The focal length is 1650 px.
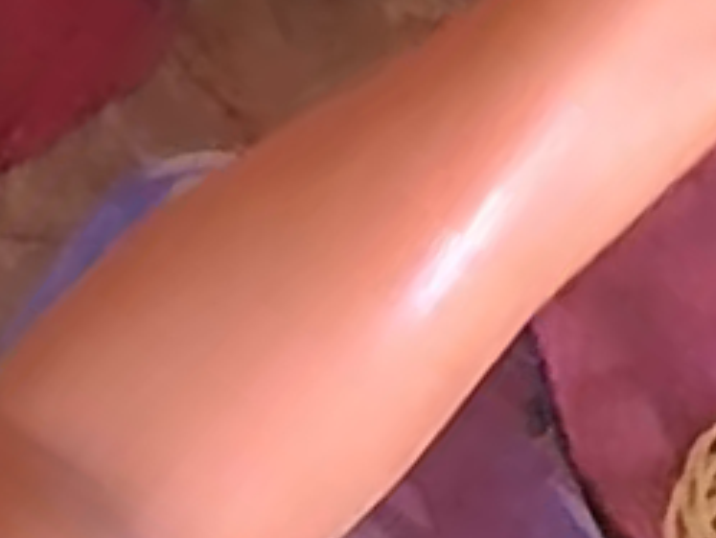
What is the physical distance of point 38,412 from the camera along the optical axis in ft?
1.174

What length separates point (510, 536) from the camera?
0.552m

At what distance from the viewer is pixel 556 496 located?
554mm

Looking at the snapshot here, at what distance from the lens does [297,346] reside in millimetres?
368

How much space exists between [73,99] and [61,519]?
508mm

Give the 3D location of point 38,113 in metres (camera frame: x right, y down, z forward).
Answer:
(-0.155, -0.075, 0.831)

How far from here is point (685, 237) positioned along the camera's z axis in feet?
1.656

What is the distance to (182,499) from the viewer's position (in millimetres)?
360

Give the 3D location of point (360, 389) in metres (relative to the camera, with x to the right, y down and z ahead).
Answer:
(0.001, 0.028, 0.374)

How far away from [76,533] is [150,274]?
0.193 feet

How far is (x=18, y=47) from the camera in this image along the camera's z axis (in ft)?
2.746

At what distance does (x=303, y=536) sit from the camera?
389mm

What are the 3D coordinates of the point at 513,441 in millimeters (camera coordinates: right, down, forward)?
(54, 59, 563)

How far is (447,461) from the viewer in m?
0.562
